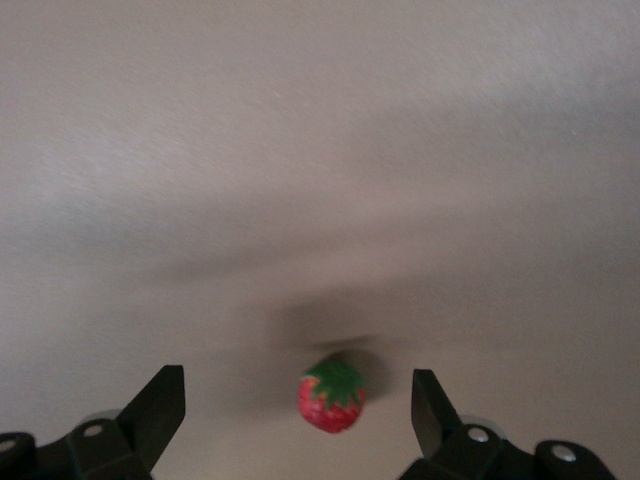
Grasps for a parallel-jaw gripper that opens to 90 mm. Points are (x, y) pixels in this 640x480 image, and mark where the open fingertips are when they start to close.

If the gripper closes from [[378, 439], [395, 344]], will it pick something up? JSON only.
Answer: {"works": false, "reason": "misses"}

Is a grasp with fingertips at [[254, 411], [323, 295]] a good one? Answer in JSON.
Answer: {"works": false, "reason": "misses"}

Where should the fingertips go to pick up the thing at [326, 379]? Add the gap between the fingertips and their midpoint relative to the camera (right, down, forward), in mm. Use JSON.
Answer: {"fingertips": [[289, 435], [376, 331]], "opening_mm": 72, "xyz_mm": [4, 69, 189]}

